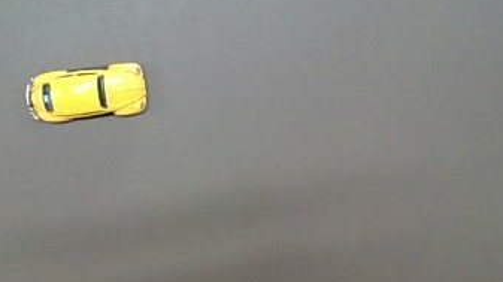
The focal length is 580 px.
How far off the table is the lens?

It's 56.1 cm up.

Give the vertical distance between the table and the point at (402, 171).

It's 0.0 cm up.

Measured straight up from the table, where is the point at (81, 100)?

Its height is 2.9 cm.

